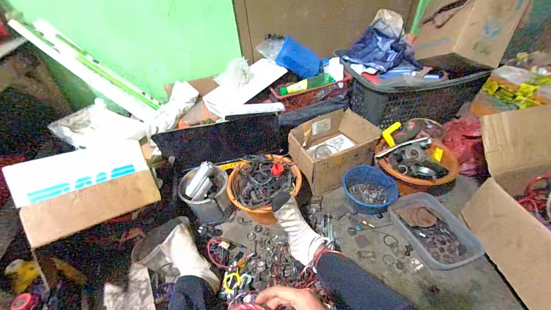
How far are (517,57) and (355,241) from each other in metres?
0.924

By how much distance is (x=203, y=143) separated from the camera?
0.859m

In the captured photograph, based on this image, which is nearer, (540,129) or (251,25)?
(540,129)

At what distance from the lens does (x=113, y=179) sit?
607 millimetres

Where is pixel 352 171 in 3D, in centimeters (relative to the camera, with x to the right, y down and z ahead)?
(29.7, 6.3, 90.2)

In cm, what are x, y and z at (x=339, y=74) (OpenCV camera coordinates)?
(27.5, -34.6, 101.1)

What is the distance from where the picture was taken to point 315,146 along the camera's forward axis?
1.020m

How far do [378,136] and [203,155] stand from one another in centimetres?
64.3

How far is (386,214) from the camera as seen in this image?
0.836 meters

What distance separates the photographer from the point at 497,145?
677mm

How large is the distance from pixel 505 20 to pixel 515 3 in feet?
0.161

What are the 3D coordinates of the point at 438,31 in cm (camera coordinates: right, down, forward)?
(63.1, -47.8, 90.5)

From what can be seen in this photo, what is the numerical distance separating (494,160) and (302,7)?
0.902m

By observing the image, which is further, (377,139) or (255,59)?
(255,59)

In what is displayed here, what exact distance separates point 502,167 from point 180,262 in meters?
0.966

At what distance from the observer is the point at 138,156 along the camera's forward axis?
68.7 centimetres

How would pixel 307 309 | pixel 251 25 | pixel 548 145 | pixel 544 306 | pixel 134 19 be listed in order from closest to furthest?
1. pixel 307 309
2. pixel 544 306
3. pixel 548 145
4. pixel 134 19
5. pixel 251 25

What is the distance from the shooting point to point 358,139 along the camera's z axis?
946 mm

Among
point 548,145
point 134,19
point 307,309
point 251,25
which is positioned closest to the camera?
point 307,309

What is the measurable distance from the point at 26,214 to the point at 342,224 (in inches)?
33.69

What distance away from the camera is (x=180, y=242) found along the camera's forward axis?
2.295 ft

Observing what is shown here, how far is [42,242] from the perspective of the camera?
0.501m

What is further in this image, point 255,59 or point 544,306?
point 255,59
